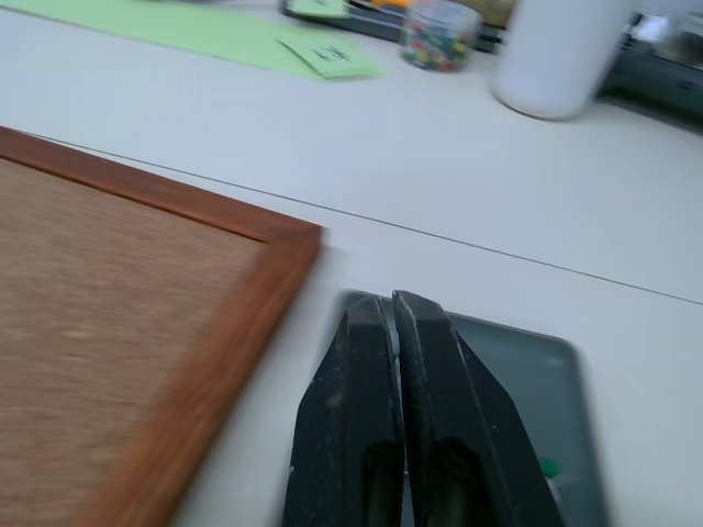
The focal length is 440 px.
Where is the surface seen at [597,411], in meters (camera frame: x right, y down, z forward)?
(0.092, 0.054, 0.157)

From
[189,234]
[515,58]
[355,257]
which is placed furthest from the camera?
[515,58]

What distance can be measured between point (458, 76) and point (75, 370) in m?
0.353

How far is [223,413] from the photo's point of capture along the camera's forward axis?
12.7 centimetres

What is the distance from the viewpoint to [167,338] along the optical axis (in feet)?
0.460

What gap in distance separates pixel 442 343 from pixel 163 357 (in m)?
0.098

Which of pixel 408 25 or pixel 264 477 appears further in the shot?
pixel 408 25

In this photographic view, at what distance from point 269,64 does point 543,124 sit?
0.701 ft

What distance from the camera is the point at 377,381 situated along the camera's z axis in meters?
0.066

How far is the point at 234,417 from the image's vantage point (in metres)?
0.137

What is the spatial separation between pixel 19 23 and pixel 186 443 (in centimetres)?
36.8

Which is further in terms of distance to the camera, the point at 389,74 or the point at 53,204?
the point at 389,74

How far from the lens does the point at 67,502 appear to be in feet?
0.347

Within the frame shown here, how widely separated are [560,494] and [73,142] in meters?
0.267

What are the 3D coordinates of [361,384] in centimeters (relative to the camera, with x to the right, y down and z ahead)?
(0.3, 1.8, 6.5)

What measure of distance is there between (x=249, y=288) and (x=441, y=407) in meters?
0.107

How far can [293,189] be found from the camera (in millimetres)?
225

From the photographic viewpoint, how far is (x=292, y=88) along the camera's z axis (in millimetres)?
308

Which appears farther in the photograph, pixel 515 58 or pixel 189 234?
pixel 515 58

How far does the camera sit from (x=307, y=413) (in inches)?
2.55

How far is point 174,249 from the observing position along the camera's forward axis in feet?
0.552

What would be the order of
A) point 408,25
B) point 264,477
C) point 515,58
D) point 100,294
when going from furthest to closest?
1. point 408,25
2. point 515,58
3. point 100,294
4. point 264,477

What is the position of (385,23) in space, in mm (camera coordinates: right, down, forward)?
(37, -222, 396)
